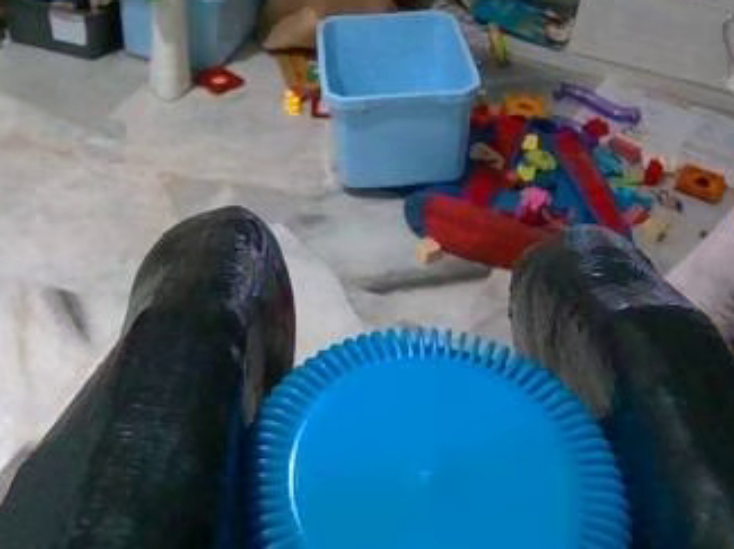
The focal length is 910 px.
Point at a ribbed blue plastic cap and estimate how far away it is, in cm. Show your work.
Pixel: (443, 538)
Edge pixels: (254, 546), (628, 546)
Span in the image = 628 - 254 = 374 px
True span ~ 2.7 cm
Depth = focal length * true span / span in the image = 910 * 2.7 / 374 = 6.6 cm
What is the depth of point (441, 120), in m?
1.38
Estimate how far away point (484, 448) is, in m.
0.07
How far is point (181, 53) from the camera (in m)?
1.65
